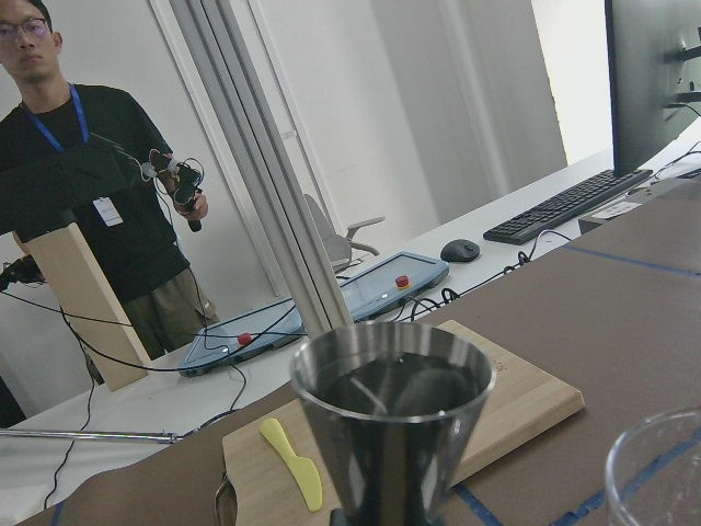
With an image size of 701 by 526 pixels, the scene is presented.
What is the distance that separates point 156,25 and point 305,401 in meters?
2.576

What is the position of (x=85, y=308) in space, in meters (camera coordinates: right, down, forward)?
(-0.607, 0.098, 1.166)

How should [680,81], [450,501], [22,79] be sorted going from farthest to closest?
[22,79], [680,81], [450,501]

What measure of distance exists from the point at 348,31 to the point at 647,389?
2509 mm

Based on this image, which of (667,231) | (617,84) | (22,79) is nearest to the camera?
(667,231)

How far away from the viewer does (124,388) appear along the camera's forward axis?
3.981 feet

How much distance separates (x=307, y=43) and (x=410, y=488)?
2.663 m

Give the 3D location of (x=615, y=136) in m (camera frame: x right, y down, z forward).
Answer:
(0.466, -0.228, 0.897)

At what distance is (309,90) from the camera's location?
2.563 m

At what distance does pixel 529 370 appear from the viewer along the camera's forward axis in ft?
1.698

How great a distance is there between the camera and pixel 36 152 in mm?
1486

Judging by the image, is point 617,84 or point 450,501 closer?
point 450,501

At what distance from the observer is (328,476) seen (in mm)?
476

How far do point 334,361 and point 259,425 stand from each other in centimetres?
46.3

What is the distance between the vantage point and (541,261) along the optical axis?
793mm

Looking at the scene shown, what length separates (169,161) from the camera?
47.57 inches

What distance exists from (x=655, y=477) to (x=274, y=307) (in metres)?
1.130

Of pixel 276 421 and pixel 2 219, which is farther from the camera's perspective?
pixel 2 219

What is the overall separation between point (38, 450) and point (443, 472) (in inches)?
46.54

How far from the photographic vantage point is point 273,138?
0.618 m

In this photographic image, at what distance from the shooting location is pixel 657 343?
513 millimetres

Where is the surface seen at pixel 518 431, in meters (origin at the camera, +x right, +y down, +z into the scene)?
(0.148, 0.146, 0.449)

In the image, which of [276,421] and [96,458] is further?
[96,458]
